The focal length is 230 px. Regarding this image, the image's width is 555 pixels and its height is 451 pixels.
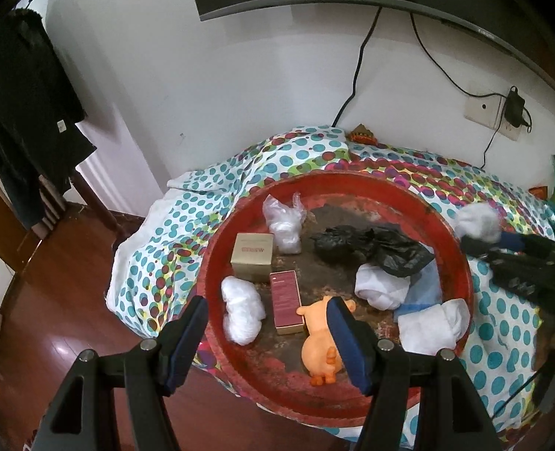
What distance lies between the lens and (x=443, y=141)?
1.265 feet

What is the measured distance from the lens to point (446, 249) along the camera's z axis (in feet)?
0.797

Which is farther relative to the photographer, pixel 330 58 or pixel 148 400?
pixel 330 58

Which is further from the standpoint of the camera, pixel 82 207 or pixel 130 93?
pixel 82 207

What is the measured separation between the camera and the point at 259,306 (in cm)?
21.9

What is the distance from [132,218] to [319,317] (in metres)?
1.390

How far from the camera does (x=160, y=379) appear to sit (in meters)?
0.055

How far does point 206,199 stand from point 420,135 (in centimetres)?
57.5

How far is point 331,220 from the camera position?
323 mm

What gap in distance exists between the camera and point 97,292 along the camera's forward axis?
3.197 ft

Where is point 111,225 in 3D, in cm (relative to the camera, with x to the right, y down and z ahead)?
(-77.2, -1.2, 85.1)

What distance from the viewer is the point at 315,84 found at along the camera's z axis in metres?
0.410

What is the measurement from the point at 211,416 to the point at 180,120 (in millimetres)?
1025

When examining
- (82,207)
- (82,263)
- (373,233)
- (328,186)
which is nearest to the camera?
(373,233)

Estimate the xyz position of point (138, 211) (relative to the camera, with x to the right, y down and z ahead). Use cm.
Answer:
(-80.2, -9.0, 113.7)

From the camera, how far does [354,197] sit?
0.348m

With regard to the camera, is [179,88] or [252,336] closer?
[252,336]

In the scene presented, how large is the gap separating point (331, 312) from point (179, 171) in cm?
80.1

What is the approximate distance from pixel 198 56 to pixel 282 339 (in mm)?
596

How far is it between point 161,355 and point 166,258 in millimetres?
415

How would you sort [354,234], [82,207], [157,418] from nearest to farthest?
[157,418]
[354,234]
[82,207]

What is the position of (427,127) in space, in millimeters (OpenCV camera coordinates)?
(329, -217, 383)

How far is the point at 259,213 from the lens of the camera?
328 millimetres
